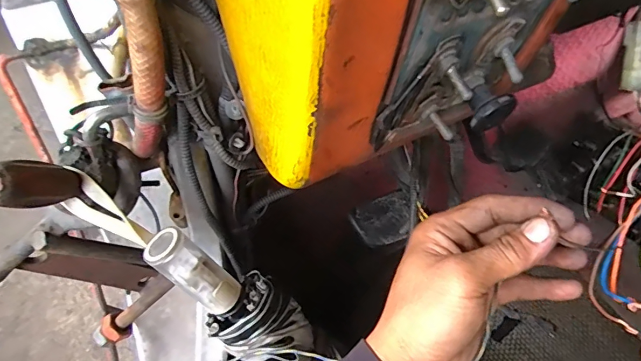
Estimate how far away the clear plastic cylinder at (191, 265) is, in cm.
32.8
